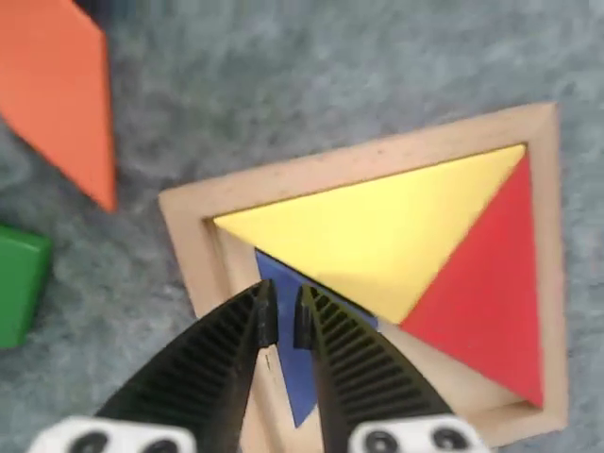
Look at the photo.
How far away does the square wooden tray at (359, 160) sit from the point where this was shot? I need it in mm. Roughly is fine. Number only.
Answer: 135
Between the surface at (168, 436) and the red triangle at (481, 293), how much farther out is the latter? I need it in mm. Roughly is fine. Number only.
Answer: 80
How much distance separates the camera from the large yellow triangle at (377, 227)? I need it in mm. Roughly is fine. Number only.
Answer: 141
What is the depth value of the surface at (512, 409)? I need it in mm. Roughly is fine. Number only.
Answer: 173
Camera distance of the surface at (203, 125)? I need it in mm. Roughly is fine. Number only.
Answer: 138
The surface at (548, 169) is less than 310 millimetres from camera, true? Return a boolean.
Answer: True
Please tell me the depth of the surface at (213, 153) as seen from the camera. I need it in mm. Roughly is fine. Number only.
Answer: 140
